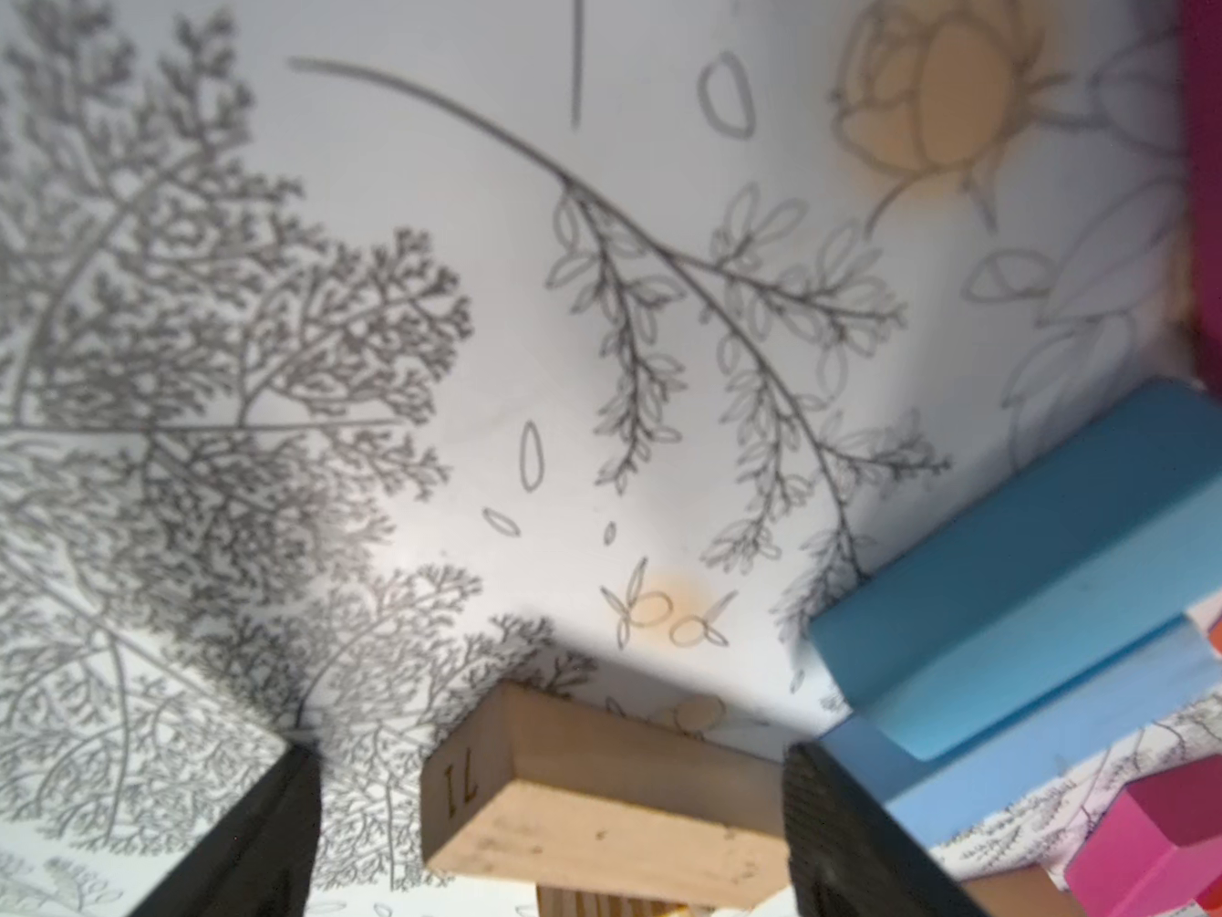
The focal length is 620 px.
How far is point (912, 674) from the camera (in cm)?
8.2
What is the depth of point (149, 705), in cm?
8.2
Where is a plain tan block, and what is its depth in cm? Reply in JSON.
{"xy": [567, 797], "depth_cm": 8.6}
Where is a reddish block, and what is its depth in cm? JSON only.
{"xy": [1182, 824], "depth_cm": 15.3}
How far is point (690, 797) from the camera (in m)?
0.10
